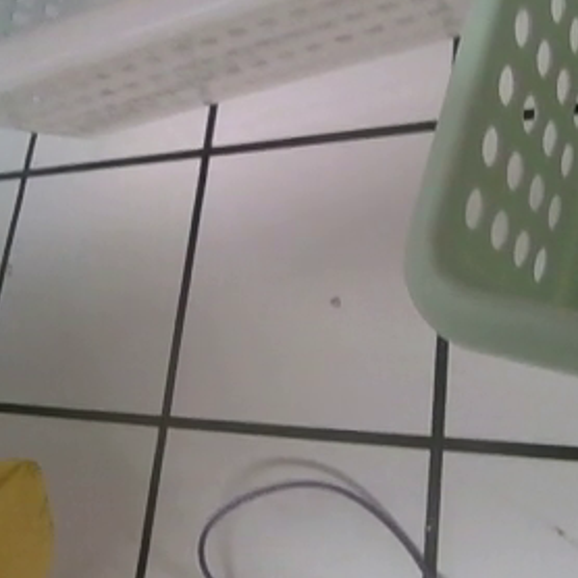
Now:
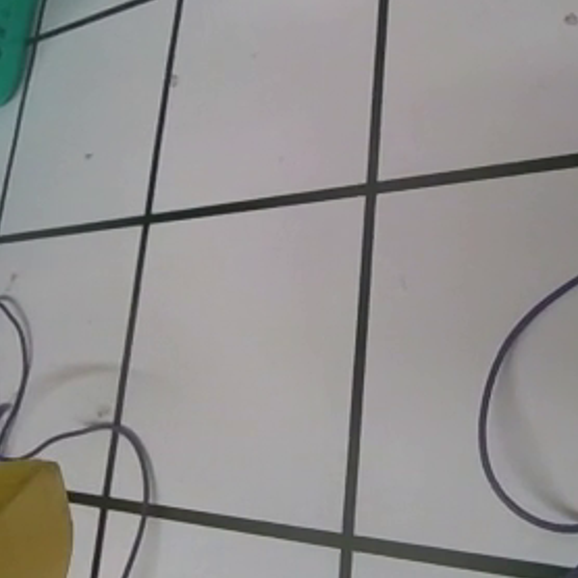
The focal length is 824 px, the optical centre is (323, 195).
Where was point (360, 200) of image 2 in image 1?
[154, 431]
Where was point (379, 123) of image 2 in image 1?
[177, 360]
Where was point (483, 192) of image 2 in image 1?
[252, 447]
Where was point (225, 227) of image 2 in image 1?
[39, 430]
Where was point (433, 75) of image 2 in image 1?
[224, 326]
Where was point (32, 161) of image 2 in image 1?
out of view
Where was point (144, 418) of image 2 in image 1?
out of view
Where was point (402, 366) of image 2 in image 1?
out of view
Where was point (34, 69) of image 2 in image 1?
out of view
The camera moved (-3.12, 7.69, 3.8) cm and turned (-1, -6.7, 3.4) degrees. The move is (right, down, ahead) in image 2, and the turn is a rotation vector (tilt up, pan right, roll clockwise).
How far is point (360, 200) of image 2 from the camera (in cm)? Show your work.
In image 1: (154, 431)
Lens distortion: small
With the camera's turn undone = (154, 431) rotated by (1, 6.7, -3.4) degrees = (266, 418)
Parallax in y = 418 - 200 = 218 px
Pixels from centre = 418 - 195 = 223 px
Depth = (focal length · move down - pixels from centre · move ahead) / parallax = (824 · 7.69 - 223 · 3.8) / 218 = (6336.56 - 847.4) / 218 = 5489.16 / 218 = 25.2 cm
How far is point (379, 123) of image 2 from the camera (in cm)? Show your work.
In image 1: (177, 360)
Lens distortion: small
With the camera's turn undone = (177, 360) rotated by (1, 6.7, -3.4) degrees = (284, 348)
Parallax in y = 348 - 123 = 225 px
Pixels from centre = 348 - 195 = 153 px
Depth = (focal length · move down - pixels from centre · move ahead) / parallax = (824 · 7.69 - 153 · 3.8) / 225 = (6336.56 - 581.4) / 225 = 5755.16 / 225 = 25.6 cm
